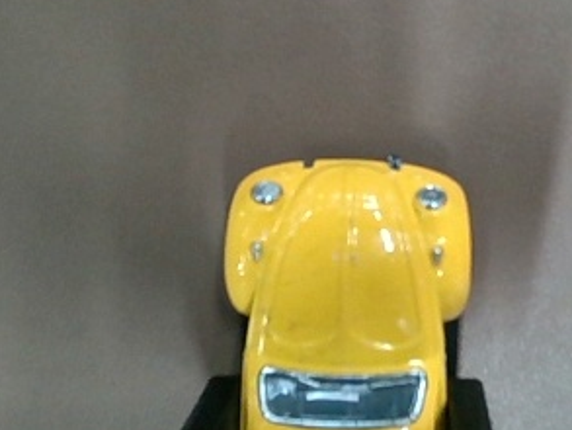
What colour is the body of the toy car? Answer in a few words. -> Bright yellow
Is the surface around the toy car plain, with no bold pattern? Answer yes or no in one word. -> Yes
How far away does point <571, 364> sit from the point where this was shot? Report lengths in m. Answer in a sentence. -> The depth is 0.162 m.
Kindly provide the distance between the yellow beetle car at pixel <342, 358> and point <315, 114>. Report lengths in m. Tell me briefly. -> Around 0.049 m.
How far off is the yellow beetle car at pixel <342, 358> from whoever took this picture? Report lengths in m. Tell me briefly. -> 0.138 m or so.
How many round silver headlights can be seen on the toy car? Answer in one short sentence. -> Two round silver headlights can be seen.
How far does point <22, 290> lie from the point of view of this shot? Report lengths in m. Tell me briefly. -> Somewhere near 0.171 m.
